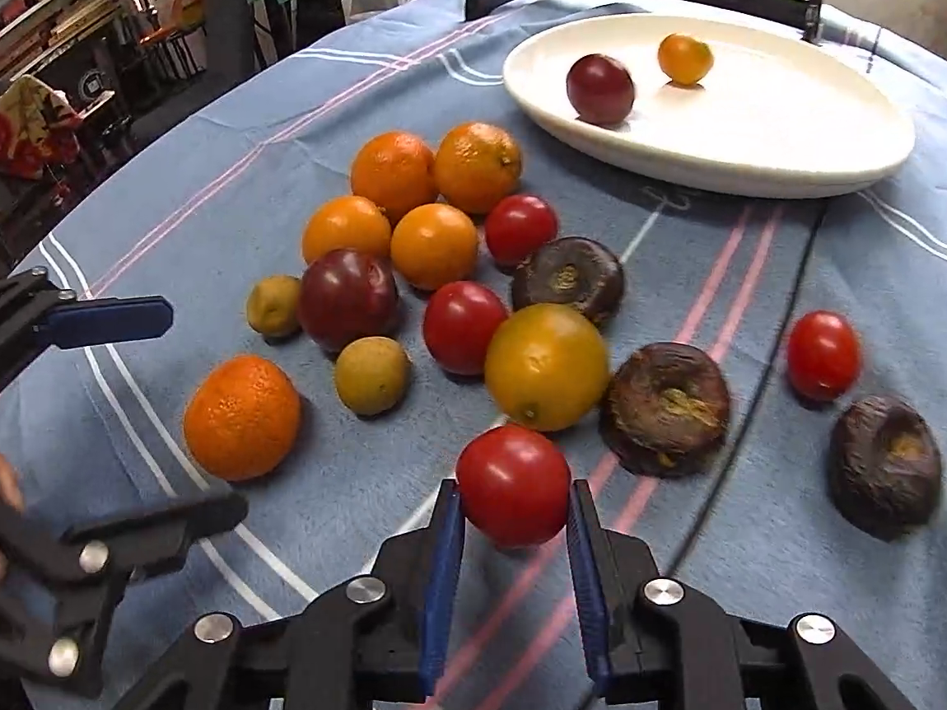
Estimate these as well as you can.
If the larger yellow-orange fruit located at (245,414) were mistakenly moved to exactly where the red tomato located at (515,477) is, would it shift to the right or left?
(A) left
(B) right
B
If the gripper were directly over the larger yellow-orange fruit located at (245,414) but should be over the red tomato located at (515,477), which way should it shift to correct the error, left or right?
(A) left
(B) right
B
